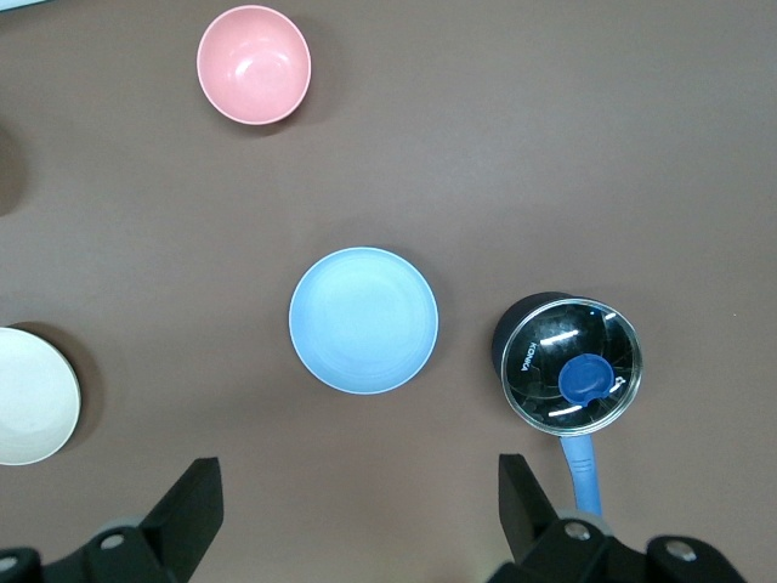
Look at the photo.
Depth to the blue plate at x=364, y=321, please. about 647mm
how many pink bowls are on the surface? There is one pink bowl.
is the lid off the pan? No, the lid is on the pan.
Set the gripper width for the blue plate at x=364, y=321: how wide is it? about 201mm
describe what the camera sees Two black gripper parts at the bottom edge face a grey-brown surface holding a pink bowl, a light blue plate, a white dish at the left edge and a dark lidded pan with a blue handle.
